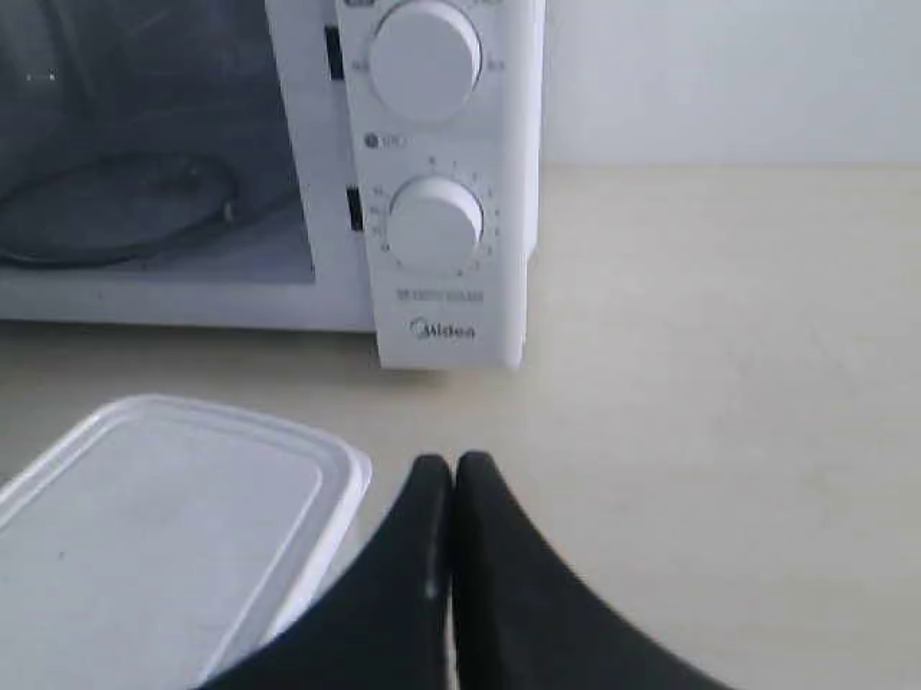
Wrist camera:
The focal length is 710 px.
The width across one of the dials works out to 4.3 centimetres.
